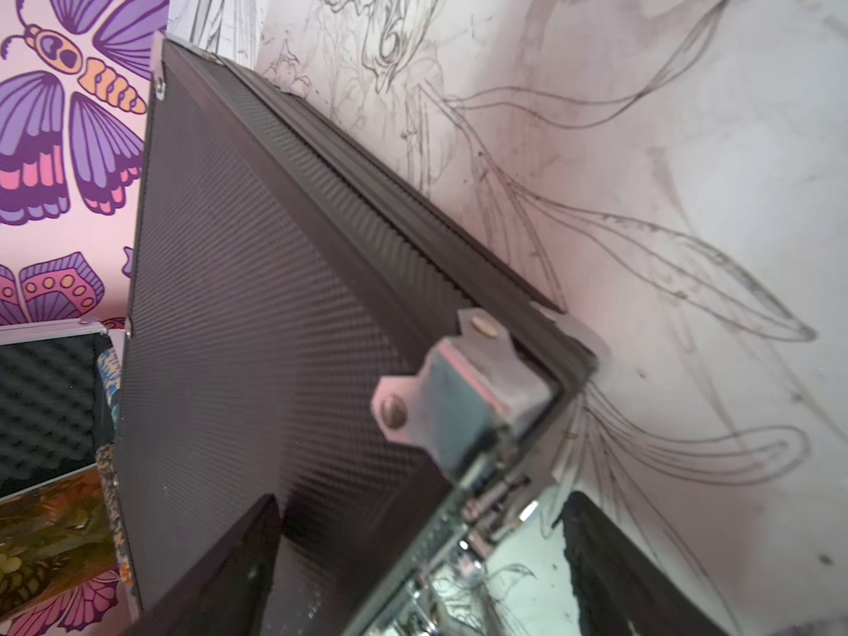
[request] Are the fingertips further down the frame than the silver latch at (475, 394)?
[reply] Yes.
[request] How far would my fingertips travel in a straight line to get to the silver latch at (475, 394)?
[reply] ~5.6 centimetres.
